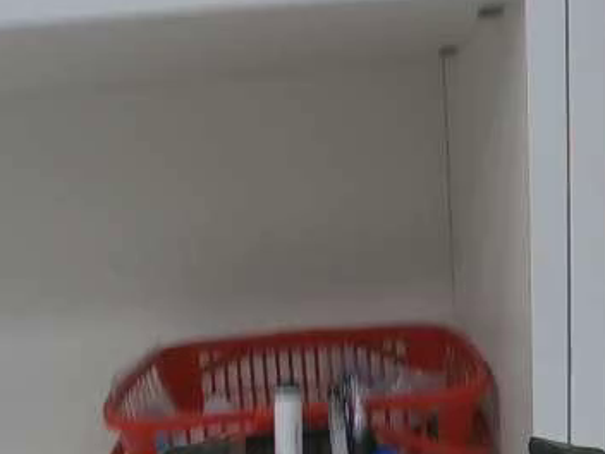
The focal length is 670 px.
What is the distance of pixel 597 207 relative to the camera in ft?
1.03

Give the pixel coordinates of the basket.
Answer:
(313, 398)

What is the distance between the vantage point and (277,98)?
55.4 centimetres

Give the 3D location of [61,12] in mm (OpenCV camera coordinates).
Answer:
(-107, -94, 317)

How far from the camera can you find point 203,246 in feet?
1.87

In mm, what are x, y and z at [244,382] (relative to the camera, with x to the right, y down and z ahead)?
(-48, 132, 564)

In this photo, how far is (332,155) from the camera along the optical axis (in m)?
0.56

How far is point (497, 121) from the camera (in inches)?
14.88

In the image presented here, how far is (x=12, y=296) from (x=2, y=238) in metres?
0.05

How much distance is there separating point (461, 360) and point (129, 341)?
0.922ft

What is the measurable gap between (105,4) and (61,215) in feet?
0.96

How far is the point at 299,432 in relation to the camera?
0.36 meters

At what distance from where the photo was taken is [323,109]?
55.3 cm

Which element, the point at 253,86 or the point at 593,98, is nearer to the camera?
the point at 593,98

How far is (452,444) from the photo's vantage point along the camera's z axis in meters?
0.40

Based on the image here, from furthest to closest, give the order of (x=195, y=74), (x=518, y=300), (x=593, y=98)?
(x=195, y=74)
(x=518, y=300)
(x=593, y=98)

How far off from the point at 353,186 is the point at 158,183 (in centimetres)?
15.8

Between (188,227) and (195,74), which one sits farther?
(188,227)
